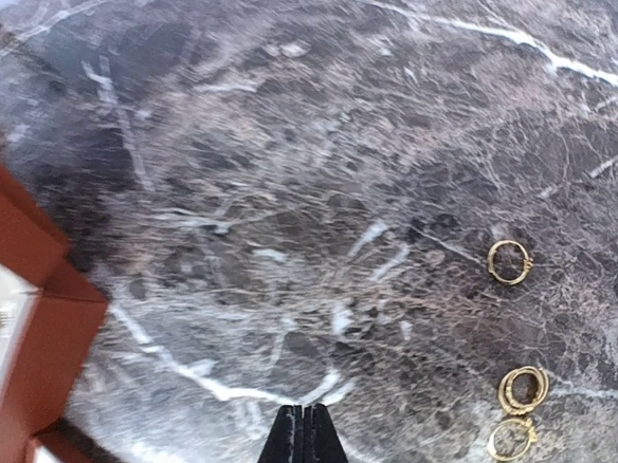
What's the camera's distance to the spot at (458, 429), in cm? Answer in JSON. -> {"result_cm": 14.2}
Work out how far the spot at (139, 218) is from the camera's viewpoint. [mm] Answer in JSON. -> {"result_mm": 200}
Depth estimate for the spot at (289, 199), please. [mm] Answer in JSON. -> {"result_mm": 185}
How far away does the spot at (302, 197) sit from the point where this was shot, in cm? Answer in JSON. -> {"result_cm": 18.4}
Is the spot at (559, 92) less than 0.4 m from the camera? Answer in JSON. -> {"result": true}
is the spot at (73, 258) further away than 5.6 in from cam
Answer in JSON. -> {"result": true}
